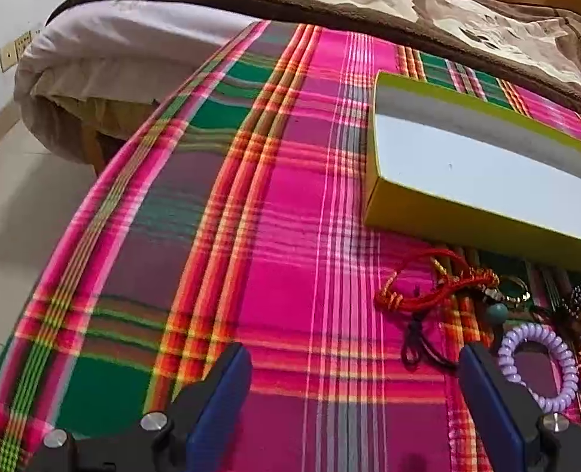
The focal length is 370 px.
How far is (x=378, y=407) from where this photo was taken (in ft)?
0.444

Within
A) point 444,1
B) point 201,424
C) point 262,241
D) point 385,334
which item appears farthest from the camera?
point 444,1

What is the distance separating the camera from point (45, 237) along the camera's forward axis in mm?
818

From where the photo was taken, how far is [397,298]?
6.54 inches

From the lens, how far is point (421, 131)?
27.4 centimetres

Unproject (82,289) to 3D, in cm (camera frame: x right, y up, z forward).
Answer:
(-10.0, -2.3, 15.3)

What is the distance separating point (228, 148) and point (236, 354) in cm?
15.5

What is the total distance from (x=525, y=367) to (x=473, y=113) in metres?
0.220

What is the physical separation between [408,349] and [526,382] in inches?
2.62

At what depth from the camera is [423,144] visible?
26.2 centimetres

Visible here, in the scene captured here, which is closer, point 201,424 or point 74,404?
point 201,424

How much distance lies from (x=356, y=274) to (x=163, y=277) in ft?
0.307

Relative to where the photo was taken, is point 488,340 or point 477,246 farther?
point 477,246

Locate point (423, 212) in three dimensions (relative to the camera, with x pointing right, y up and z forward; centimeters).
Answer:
(6.8, 1.3, 18.2)

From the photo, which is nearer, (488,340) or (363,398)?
(363,398)

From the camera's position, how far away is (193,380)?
0.445 feet

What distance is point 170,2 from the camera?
519 millimetres

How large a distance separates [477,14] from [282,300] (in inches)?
55.89

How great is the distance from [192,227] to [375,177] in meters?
0.097

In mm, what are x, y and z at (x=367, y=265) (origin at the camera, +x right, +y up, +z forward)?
(39, -15, 184)

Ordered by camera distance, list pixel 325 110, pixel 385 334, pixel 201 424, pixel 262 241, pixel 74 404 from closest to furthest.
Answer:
pixel 201 424 < pixel 74 404 < pixel 385 334 < pixel 262 241 < pixel 325 110

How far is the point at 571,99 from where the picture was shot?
1.609 ft

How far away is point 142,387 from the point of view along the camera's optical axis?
12.9 cm
